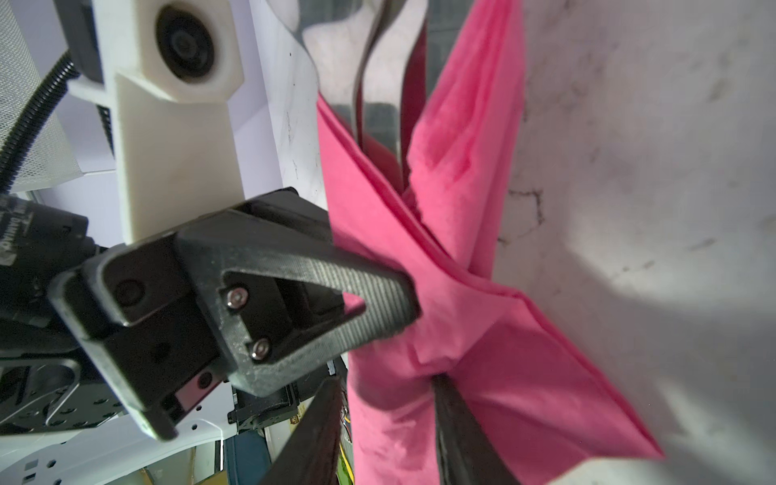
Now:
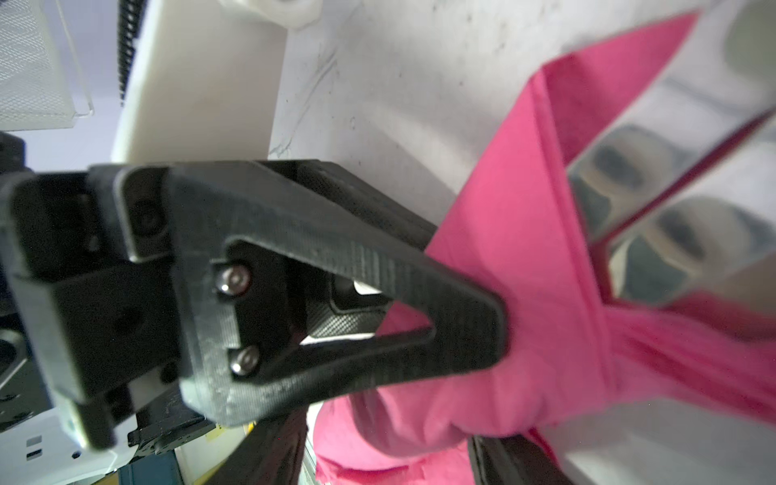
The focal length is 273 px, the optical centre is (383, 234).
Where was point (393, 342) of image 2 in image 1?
moved
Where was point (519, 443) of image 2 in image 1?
on the gripper
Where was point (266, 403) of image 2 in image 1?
moved
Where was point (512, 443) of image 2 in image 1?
on the gripper
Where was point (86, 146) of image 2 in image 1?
hidden
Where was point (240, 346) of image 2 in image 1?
moved
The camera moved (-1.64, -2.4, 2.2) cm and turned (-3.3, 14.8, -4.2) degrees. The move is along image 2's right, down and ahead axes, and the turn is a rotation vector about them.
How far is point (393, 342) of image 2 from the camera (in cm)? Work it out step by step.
Match in image 1: it moved, so can't triangulate
Depth by eye ≈ 6.4 cm
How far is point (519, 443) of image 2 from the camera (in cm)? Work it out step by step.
Match in image 1: it moves with the camera, so can't triangulate
Depth by eye ≈ 6.4 cm
